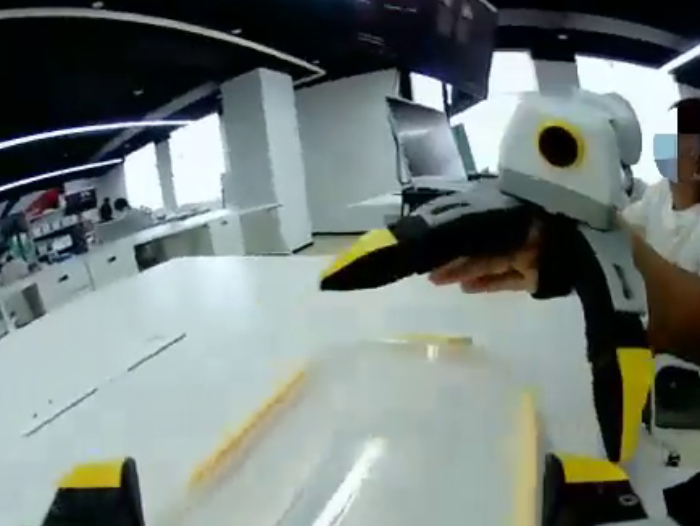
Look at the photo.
Question: Which is closer to where the photo was taken from, the spot at pixel <449, 470> or the spot at pixel <573, 97>?
Answer: the spot at pixel <573, 97>

Question: Next: the spot at pixel <68, 375> or the spot at pixel <465, 257>, which is closer to the camera?
Answer: the spot at pixel <465, 257>

Question: What depth would a depth sensor at the camera report for the spot at pixel <184, 134>?
Answer: ~5003 millimeters

Question: Is the spot at pixel <534, 496> nearer to the point the photo was taken from than the spot at pixel <323, 434>? (yes/no)
Answer: yes

Question: Between the spot at pixel <573, 97> and the spot at pixel <184, 134>, how far is it?
Answer: ~6041 millimeters

Question: Please estimate how far the spot at pixel <465, 257> lies from the spot at pixel <449, 470>.
Answer: ~144 millimeters

